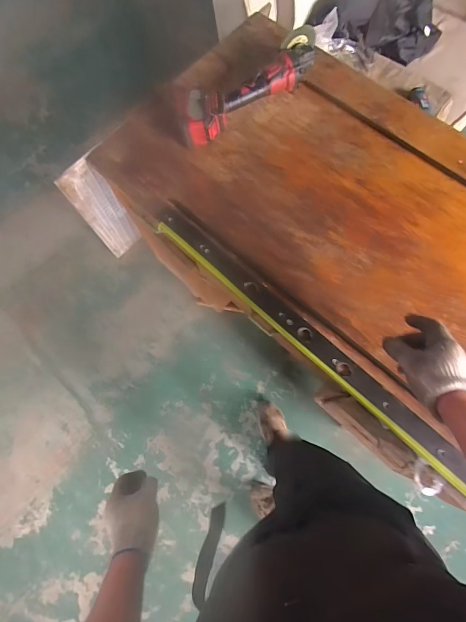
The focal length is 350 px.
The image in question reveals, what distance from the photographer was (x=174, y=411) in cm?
145.4

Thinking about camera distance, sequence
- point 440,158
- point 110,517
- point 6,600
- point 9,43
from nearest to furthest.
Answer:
point 110,517 < point 440,158 < point 6,600 < point 9,43

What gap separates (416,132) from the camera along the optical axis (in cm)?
83.7

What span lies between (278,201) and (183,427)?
39.35 inches

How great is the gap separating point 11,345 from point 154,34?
1.80 meters

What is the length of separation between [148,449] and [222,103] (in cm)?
124.0

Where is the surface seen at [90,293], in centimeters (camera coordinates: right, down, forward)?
(-66.1, -8.1, 164.7)

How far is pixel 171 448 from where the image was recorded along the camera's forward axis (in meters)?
1.43

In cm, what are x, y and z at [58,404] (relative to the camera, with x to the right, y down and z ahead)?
(-72.3, 38.8, 147.1)

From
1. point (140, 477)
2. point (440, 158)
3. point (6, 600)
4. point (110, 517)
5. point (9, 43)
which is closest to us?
point (110, 517)

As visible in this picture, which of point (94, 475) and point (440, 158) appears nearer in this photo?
point (440, 158)

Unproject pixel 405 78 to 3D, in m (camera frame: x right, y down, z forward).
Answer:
(0.569, -0.767, 1.167)

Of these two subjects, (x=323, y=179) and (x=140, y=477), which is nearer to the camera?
(x=140, y=477)

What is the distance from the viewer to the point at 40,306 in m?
1.64

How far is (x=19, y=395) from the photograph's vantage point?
5.038 feet

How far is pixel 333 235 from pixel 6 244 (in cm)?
155.4

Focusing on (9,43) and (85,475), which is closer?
(85,475)

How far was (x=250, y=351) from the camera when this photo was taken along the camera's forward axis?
4.917ft

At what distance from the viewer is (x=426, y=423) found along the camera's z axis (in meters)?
0.64

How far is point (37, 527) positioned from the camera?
53.99 inches

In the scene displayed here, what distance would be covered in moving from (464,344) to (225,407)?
0.95m

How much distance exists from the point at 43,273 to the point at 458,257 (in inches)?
64.39

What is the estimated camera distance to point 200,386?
57.81 inches
